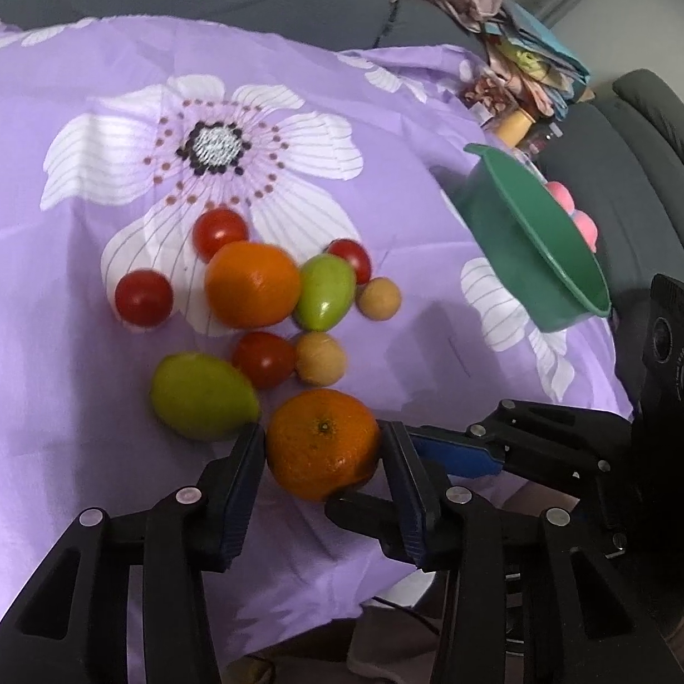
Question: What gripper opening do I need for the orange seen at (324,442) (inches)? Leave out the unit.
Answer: 1.6

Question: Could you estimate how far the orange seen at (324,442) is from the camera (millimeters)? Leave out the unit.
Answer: 106

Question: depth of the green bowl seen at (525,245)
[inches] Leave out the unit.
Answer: 8.5

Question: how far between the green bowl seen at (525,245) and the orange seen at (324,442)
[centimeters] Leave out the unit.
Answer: 21.1

